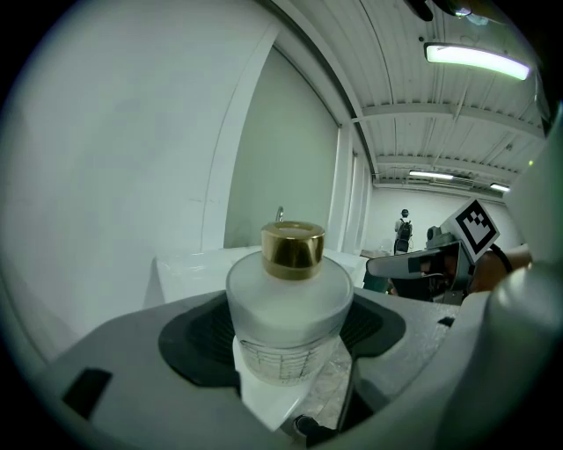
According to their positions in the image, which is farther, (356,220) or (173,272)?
(356,220)

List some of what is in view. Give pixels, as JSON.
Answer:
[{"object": "frosted white bottle", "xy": [288, 308]}]

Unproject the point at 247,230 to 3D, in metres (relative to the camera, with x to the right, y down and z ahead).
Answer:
(-0.220, 0.037, 0.809)

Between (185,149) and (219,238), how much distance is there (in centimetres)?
37.0

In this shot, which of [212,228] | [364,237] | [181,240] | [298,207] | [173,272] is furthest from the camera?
[364,237]

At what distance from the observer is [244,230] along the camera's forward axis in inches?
31.24

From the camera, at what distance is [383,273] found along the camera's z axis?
0.520ft

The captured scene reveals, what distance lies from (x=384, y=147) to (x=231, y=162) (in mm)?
3724

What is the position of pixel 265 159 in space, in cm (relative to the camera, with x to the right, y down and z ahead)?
(-11.9, -43.9, 83.4)

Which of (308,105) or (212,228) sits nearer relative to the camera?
(212,228)

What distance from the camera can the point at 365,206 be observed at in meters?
3.304

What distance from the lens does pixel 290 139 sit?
3.278 feet

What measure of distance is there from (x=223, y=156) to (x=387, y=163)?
4.160m

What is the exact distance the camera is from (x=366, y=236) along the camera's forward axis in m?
4.236

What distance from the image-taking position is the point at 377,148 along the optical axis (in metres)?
2.658

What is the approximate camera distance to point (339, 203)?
182.7 cm

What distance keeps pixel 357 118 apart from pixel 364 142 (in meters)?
0.984

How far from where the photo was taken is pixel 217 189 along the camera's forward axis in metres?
0.494
